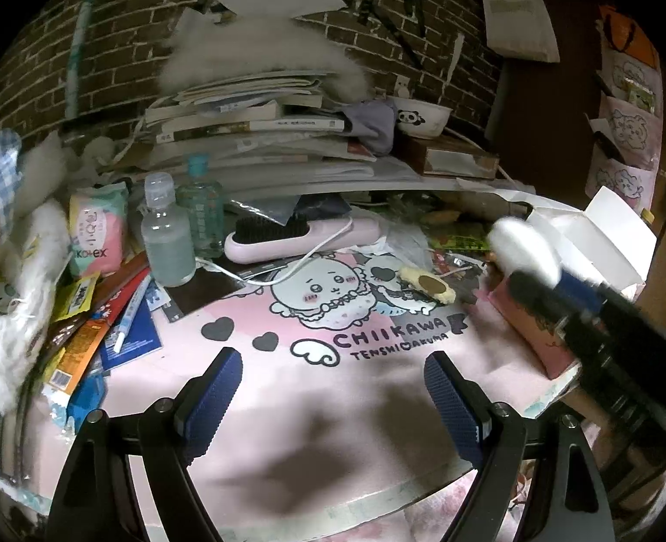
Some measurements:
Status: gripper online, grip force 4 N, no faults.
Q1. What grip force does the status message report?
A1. The status message reports a grip force of 4 N.

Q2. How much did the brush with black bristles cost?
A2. Can't tell from the photo.

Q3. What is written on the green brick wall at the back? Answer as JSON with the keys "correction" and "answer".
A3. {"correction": "The brick wall is brown, not green.", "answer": "No writing can be made out on it."}

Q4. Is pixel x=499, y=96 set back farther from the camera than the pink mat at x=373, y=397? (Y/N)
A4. Y

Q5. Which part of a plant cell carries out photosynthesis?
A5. The chloroplast

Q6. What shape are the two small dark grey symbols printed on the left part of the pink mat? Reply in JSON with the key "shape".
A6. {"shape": "heart"}

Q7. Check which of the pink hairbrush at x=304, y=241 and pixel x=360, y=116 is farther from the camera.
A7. Pixel x=360, y=116

